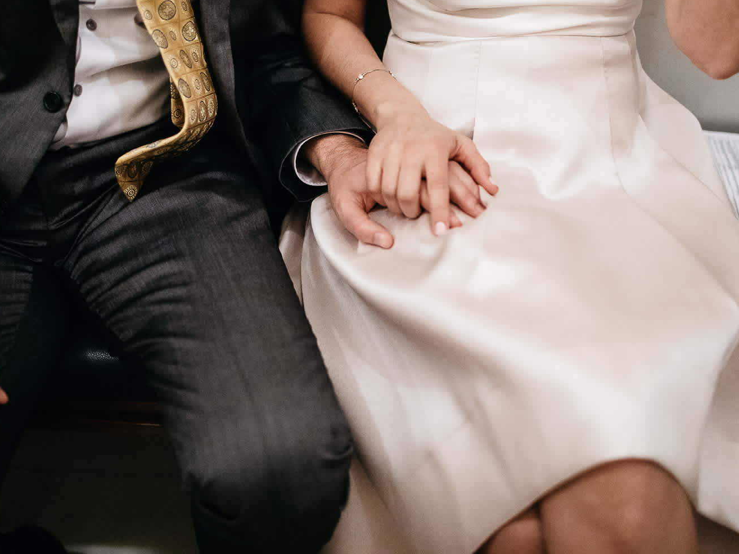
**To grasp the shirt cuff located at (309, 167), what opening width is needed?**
7.2 centimetres

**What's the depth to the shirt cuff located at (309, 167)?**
79.1 centimetres

